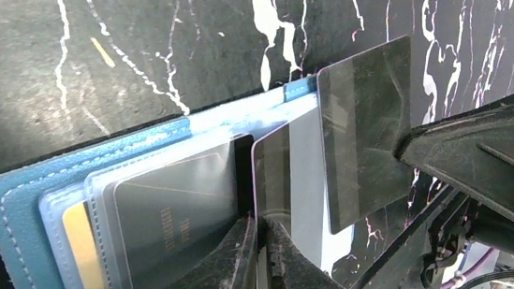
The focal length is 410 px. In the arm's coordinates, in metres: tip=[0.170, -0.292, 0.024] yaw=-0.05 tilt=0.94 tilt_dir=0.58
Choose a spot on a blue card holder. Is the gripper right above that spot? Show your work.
Blue card holder: at (11, 191)
Where the gripper would land: (236, 218)
Error right in the picture ≈ -0.073 m
Error up in the picture ≈ 0.034 m
Picture right, in the arm's axes = (cos(yaw), sin(yaw)) = (cos(-0.05), sin(-0.05)) = (0.999, -0.050)
Picture up, in the arm's axes = (-sin(yaw), cos(yaw)) = (0.050, 0.999)
Move = error right × picture right + error up × picture up = -0.073 × (0.999, -0.050) + 0.034 × (0.050, 0.999) = (-0.071, 0.038) m
Target = tip + move = (0.170, -0.292) + (-0.071, 0.038) = (0.099, -0.254) m
Distance to move = √((-0.071)² + 0.038²) = 0.081 m
Lined up (within 0.02 m)? 0.081 ≥ 0.02, so no
